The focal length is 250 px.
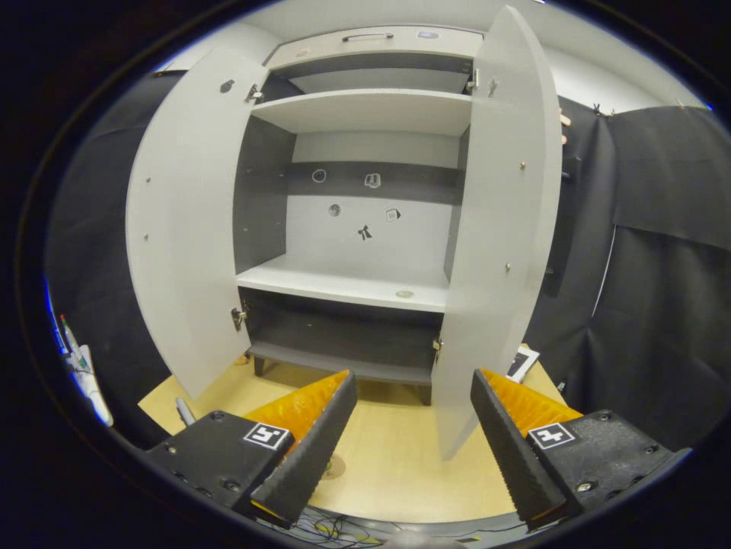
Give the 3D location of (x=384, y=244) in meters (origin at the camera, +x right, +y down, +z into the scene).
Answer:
(0.047, -0.088, 0.620)

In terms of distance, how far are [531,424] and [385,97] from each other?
0.536 meters

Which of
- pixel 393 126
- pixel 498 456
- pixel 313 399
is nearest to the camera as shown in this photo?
pixel 498 456

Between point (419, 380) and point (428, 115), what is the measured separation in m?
0.679

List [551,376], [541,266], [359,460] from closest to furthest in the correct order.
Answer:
[541,266], [359,460], [551,376]

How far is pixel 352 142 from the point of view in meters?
0.559

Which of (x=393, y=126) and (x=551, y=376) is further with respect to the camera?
(x=551, y=376)

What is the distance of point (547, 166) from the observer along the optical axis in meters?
0.116

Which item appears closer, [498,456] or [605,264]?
[498,456]

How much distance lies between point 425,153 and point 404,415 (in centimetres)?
74.4

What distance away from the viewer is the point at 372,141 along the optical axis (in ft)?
1.796

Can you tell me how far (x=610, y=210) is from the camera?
2.016ft

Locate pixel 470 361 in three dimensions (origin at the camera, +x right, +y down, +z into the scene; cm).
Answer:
(12.3, 11.9, 25.5)

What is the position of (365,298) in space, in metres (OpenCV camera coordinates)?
(-0.001, 0.050, 0.450)

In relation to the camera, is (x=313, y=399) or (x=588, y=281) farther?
(x=588, y=281)

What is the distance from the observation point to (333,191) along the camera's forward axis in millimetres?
610

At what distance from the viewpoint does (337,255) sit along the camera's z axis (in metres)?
0.660

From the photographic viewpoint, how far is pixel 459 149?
0.497 m

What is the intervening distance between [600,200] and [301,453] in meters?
1.243

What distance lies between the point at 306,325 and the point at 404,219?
43.7 cm

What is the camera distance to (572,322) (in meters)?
0.820

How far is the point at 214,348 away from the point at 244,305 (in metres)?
0.145

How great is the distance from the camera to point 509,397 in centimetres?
9.3
